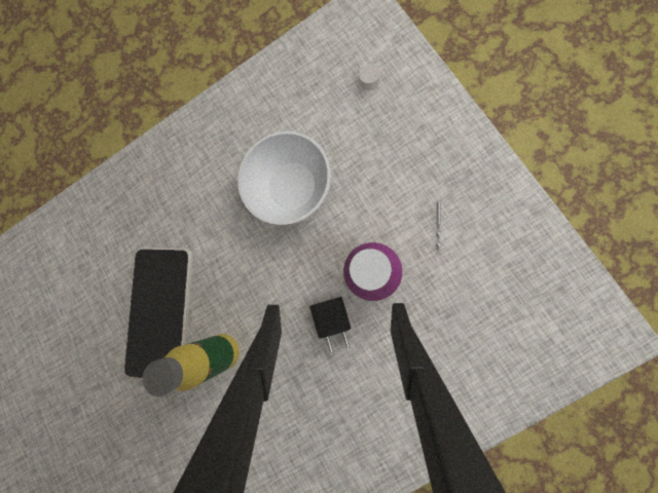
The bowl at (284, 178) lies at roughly 41cm from the camera.
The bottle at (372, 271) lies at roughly 25cm from the camera.
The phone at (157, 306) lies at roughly 42cm from the camera.
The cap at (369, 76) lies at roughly 40cm from the camera.
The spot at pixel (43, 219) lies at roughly 47cm from the camera.
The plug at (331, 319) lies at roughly 36cm from the camera.
